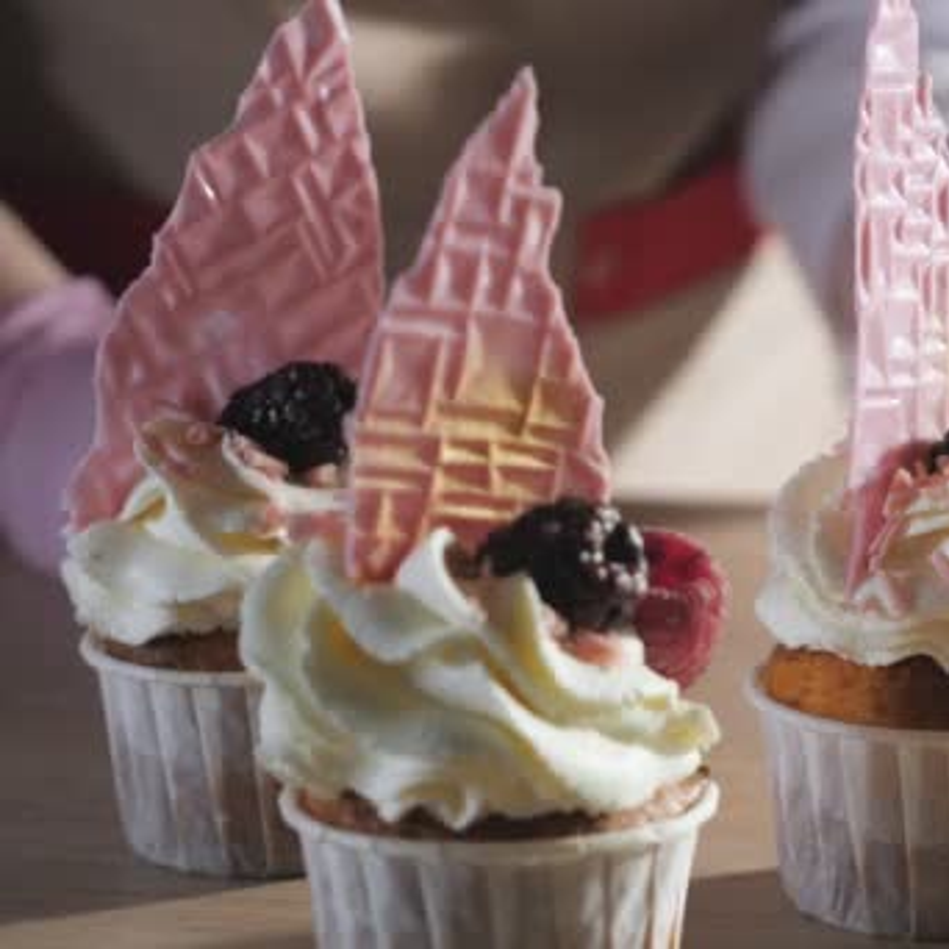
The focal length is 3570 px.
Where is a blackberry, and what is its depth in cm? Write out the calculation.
Pixel: (575, 561)
Endpoints: (500, 528), (642, 595)
Span in pixels = √((642 − 500)² + (595 − 528)²) = 157 px
Real span ≈ 2.4 cm
Distance = focal length × real span / span in pixels = 3570 × 2.4 / 157 = 54.6 cm
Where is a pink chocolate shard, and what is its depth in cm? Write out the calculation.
Pixel: (475, 364)
Endpoints: (387, 575), (531, 76)
Span in pixels = √((531 − 387)² + (575 − 76)²) = 519 px
Real span ≈ 8.1 cm
Distance = focal length × real span / span in pixels = 3570 × 8.1 / 519 = 55.7 cm
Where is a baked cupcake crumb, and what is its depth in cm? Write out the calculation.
Pixel: (500, 825)
Endpoints: (301, 808), (700, 797)
Span in pixels = √((700 − 301)² + (808 − 797)²) = 399 px
Real span ≈ 6.3 cm
Distance = focal length × real span / span in pixels = 3570 × 6.3 / 399 = 56.4 cm
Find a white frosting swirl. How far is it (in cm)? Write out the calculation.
Pixel: (453, 697)
Endpoints: (242, 642), (697, 758)
Span in pixels = √((697 − 242)² + (758 − 642)²) = 470 px
Real span ≈ 7.2 cm
Distance = focal length × real span / span in pixels = 3570 × 7.2 / 470 = 54.7 cm
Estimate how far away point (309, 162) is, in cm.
63.5
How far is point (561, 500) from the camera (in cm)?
55.4
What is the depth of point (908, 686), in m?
0.606
